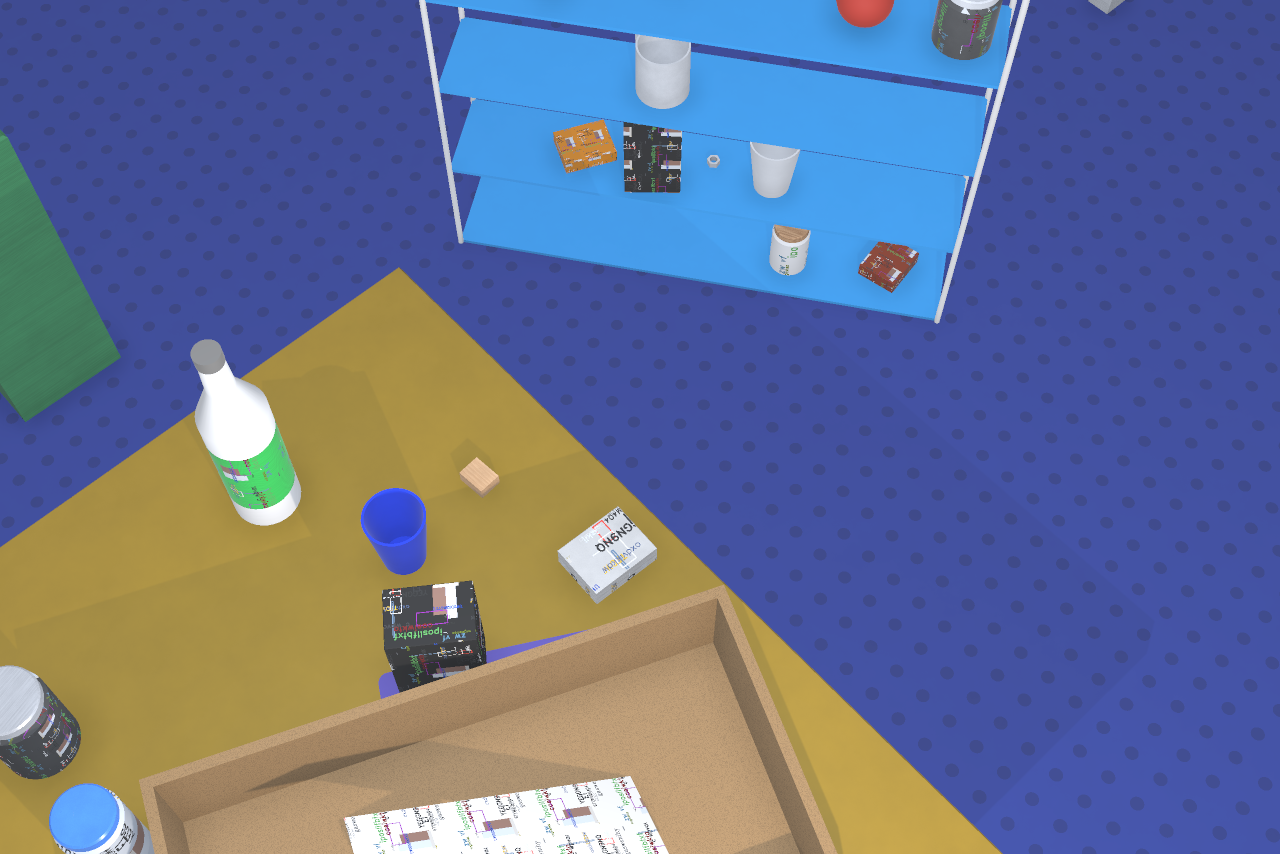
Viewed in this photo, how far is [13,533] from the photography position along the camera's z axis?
2.662 metres

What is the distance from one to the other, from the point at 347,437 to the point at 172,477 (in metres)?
0.202

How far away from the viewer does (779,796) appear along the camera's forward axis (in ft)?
5.455

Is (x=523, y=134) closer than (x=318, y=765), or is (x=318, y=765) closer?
(x=318, y=765)

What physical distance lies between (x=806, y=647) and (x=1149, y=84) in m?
1.354

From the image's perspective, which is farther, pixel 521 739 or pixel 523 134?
pixel 523 134

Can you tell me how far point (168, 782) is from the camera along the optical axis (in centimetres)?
156.9

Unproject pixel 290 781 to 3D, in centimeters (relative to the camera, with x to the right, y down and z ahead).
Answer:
(-35.7, 36.2, 167.5)

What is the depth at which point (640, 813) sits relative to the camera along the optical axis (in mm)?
1645

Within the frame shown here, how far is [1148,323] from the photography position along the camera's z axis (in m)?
2.860

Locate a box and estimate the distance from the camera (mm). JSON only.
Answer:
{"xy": [607, 554], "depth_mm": 1787}

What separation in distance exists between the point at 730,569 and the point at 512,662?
1036 millimetres

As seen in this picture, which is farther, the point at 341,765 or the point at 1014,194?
the point at 1014,194

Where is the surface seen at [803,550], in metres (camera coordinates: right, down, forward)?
(0.263, 0.199, 2.644)

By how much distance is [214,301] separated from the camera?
2888 mm

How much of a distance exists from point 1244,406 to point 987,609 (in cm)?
60.3

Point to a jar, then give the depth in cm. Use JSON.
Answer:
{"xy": [97, 823], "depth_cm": 151.7}

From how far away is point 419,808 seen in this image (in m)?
1.605

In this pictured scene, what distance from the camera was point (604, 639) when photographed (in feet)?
5.413
